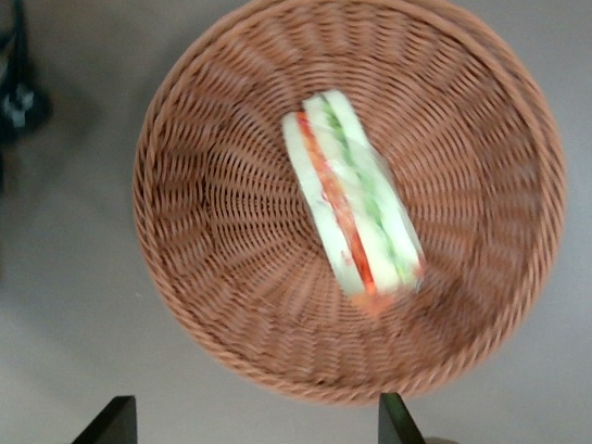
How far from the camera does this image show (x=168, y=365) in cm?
39.2

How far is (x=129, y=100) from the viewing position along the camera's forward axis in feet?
1.140

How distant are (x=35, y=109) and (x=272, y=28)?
186mm

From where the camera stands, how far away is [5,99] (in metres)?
0.308

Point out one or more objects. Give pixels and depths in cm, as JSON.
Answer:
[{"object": "basket", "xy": [211, 240], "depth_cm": 34.7}, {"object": "sandwich", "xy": [351, 198], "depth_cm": 23.8}]

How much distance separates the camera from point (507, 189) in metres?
0.291

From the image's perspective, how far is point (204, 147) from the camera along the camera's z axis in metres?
0.325

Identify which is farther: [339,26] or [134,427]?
[339,26]

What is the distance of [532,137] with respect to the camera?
0.850ft

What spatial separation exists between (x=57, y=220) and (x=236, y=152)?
0.178 meters

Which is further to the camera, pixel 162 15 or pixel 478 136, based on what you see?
pixel 162 15

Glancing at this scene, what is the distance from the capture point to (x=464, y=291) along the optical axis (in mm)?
317

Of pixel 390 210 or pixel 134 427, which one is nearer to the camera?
pixel 134 427

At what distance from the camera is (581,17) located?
28.8 cm

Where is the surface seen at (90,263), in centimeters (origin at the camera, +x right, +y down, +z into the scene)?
(-18.2, 3.7, 38.2)

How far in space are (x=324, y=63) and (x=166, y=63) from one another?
0.413ft

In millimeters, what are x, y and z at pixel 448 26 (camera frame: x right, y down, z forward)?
(92, -118, 253)

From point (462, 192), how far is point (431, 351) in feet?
0.402
